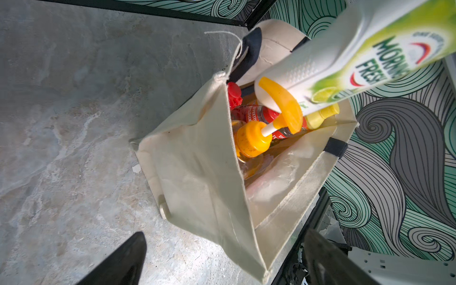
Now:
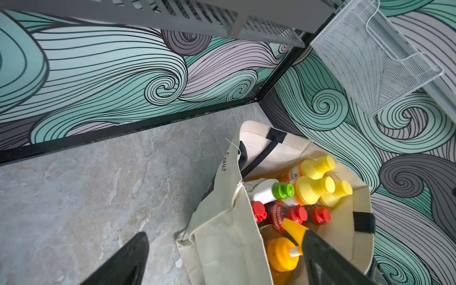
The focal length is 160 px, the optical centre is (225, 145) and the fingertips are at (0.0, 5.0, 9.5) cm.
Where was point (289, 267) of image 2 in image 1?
[261, 148]
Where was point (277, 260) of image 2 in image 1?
[247, 140]
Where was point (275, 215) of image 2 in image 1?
[249, 113]
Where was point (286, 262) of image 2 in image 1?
[257, 142]
